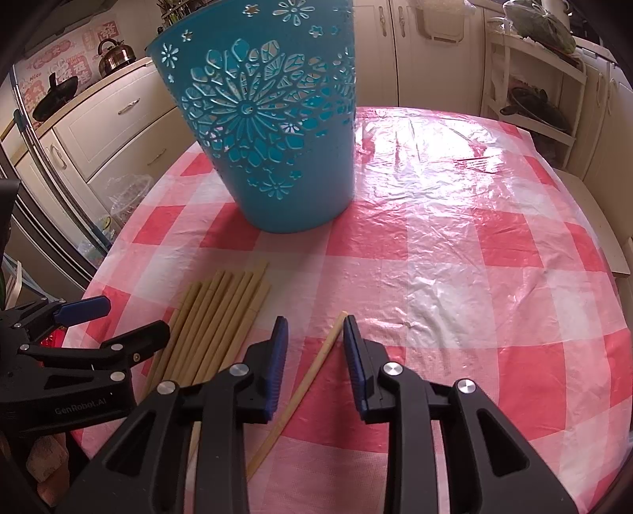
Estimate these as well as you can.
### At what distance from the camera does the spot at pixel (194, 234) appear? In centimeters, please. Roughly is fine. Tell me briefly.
About 20 cm.

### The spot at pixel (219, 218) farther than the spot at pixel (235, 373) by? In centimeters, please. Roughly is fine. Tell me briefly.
13 cm more distance.

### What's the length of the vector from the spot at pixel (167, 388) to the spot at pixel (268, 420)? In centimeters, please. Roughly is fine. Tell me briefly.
Close to 4 cm.

